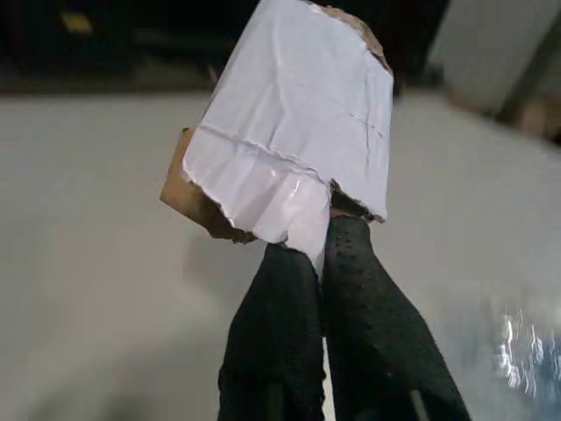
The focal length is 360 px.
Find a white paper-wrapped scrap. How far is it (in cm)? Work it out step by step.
Pixel: (294, 122)
Endpoints: (217, 86), (387, 172)
Apparent size = sqrt((387 - 217)^2 + (172 - 86)^2) = 191 px
Real size ≈ 6.0 cm
Distance = focal length * real size / apparent size = 360 * 6.0 / 191 = 11.3 cm
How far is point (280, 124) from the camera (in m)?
0.101
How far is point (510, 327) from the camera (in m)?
0.257
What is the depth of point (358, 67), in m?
0.124
